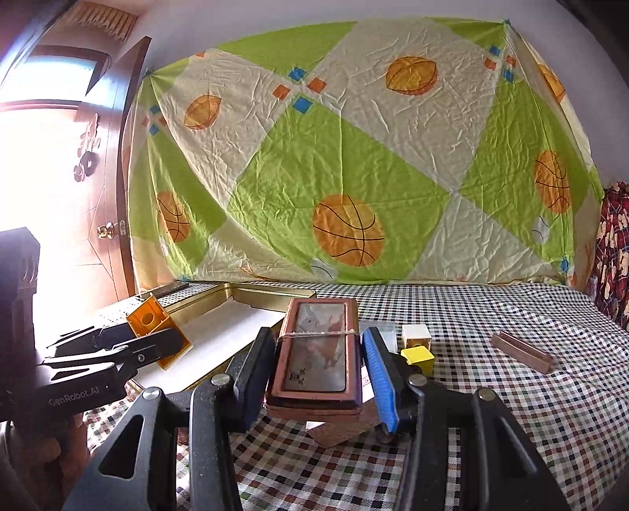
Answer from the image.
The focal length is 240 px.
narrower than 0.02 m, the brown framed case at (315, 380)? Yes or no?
No
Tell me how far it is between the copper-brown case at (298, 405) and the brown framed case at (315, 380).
About 0.014 m
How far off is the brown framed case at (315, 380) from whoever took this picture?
About 0.098 m
